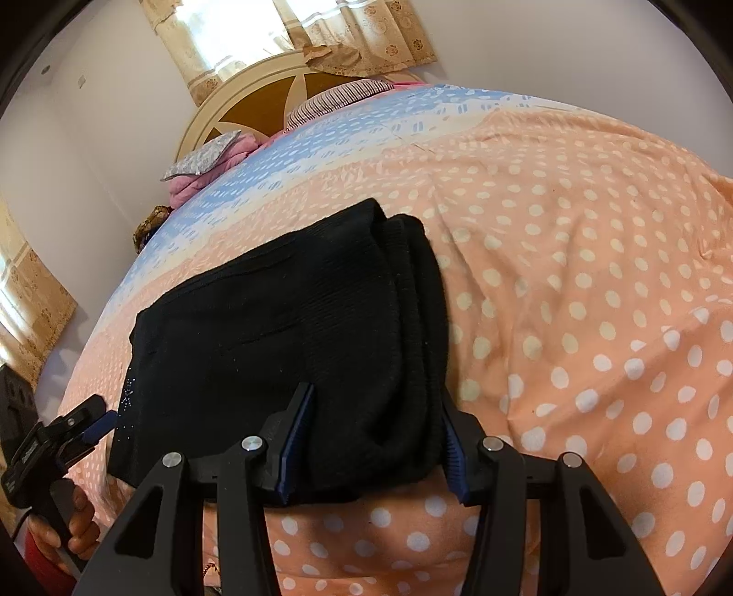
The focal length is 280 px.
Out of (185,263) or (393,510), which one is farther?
(185,263)

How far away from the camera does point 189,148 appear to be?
1.39 m

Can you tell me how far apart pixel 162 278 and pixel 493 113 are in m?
0.67

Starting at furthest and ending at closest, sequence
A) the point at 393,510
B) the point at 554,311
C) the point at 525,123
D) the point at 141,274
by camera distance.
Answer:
the point at 141,274 → the point at 525,123 → the point at 554,311 → the point at 393,510

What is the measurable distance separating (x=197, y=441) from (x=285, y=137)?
4.237 ft

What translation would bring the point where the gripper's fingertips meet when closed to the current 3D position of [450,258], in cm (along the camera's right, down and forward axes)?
(4.5, -6.8, 2.2)

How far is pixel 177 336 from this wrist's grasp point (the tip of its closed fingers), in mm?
128

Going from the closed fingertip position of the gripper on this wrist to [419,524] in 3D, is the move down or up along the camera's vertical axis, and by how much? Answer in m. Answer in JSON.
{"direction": "down", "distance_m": 0.040}

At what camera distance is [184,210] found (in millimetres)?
990

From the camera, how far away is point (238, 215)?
43.9cm

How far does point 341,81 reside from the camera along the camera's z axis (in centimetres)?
127.8

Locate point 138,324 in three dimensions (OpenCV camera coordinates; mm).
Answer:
(-198, 9, 182)

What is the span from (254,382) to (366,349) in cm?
5.6

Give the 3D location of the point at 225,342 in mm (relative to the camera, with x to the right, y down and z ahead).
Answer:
(-75, 15, 135)

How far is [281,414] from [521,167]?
239 mm

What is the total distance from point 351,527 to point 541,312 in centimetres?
12.2

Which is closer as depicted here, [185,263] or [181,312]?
[181,312]

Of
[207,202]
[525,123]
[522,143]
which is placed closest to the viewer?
[522,143]

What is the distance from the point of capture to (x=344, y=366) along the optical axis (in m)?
0.10

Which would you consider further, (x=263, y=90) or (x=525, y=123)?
(x=263, y=90)

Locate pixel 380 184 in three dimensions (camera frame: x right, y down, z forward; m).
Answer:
(0.011, -0.124, 0.252)

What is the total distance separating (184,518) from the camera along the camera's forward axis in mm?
43

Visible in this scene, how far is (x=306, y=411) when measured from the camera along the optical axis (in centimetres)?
9.2

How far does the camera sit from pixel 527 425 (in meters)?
0.09

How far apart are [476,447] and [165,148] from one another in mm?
2306

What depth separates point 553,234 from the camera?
0.13 metres

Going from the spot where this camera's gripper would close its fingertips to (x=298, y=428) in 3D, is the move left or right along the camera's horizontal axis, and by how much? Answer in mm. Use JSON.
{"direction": "left", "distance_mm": 24}
